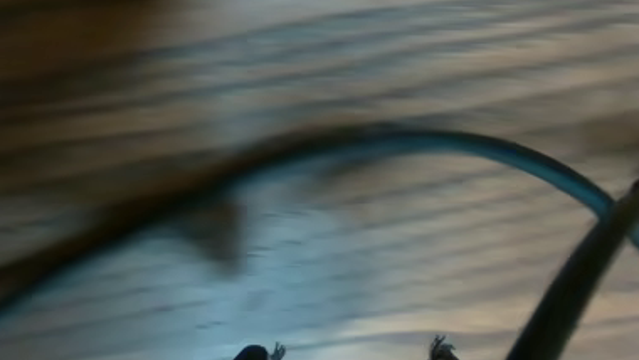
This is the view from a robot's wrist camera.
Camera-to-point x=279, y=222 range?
104 mm

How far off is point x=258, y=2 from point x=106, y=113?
29 mm

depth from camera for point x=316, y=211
104 mm

